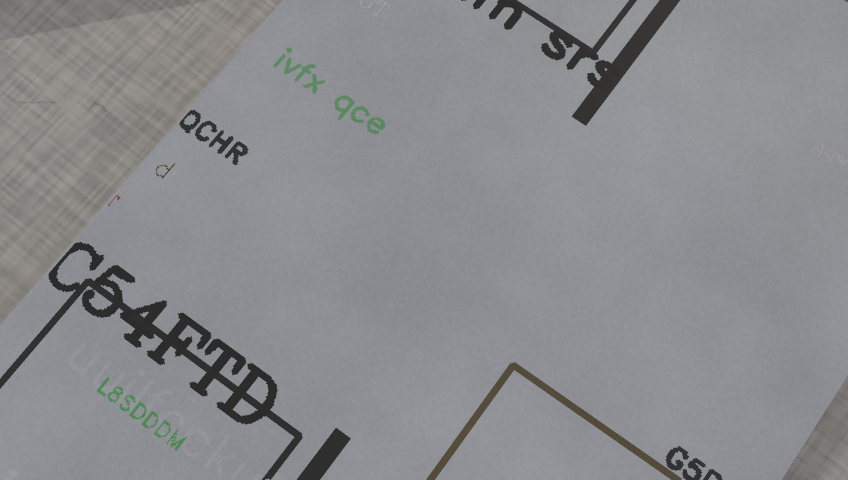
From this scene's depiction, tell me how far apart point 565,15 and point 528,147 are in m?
0.033

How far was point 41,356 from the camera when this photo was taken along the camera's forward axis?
0.278 meters

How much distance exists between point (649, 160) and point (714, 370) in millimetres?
47

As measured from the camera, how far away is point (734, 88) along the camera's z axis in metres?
0.303

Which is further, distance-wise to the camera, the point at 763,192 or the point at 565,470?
the point at 763,192

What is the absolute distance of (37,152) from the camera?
30.9 centimetres

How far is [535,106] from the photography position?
0.984 ft

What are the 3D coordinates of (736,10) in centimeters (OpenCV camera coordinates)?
(7.0, -5.1, 30.9)

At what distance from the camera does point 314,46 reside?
30.3cm

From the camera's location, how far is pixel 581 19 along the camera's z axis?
0.307 metres

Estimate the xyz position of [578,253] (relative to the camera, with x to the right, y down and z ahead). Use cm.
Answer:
(3.2, 0.3, 28.9)

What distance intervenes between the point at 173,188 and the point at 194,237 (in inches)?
0.47

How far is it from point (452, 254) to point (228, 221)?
0.047m

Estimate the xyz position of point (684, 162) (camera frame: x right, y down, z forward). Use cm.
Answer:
(5.6, -1.7, 29.6)

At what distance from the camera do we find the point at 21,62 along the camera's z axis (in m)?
0.316

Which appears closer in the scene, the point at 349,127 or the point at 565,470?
the point at 565,470

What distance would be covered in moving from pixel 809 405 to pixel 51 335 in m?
0.154

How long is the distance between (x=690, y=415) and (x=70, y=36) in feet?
0.535

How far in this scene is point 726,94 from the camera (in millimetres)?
302

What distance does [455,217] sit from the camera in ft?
0.954
